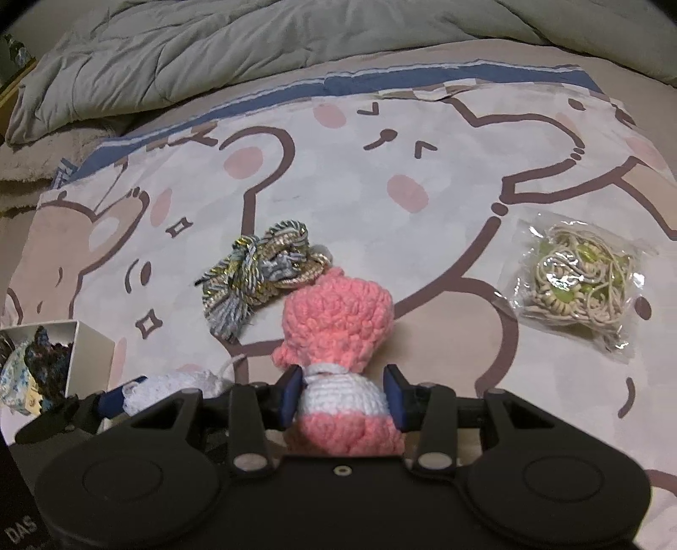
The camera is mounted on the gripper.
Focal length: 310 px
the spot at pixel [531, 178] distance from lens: 23 cm.
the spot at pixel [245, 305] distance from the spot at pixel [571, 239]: 23 cm.
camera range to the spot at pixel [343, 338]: 13 cm.
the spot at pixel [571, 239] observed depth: 17 cm.
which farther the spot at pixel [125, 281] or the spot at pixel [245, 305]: The spot at pixel [125, 281].
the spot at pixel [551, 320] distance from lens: 17 cm.
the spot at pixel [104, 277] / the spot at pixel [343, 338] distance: 31 cm.
